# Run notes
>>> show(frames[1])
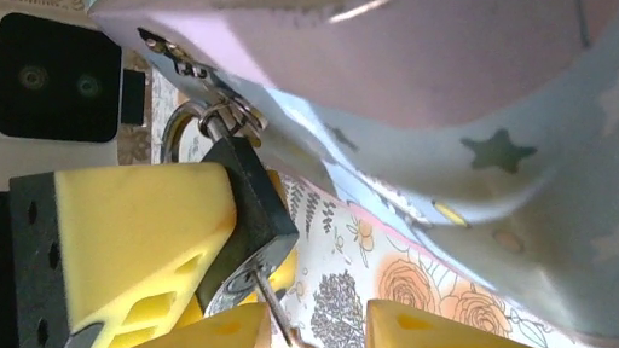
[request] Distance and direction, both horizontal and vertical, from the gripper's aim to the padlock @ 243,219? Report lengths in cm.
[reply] Left 1.5 centimeters; up 1.7 centimeters
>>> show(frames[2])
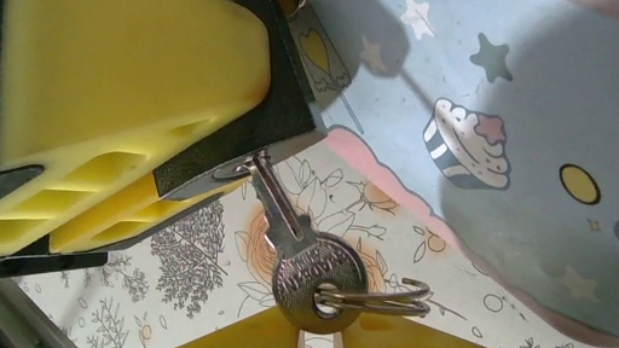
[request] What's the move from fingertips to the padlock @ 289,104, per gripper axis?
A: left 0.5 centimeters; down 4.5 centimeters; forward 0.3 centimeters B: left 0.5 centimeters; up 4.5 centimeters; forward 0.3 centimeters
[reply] B
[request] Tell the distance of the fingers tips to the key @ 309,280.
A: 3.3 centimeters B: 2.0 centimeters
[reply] B
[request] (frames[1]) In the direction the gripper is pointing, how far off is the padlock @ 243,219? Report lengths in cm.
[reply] 1.2 centimeters
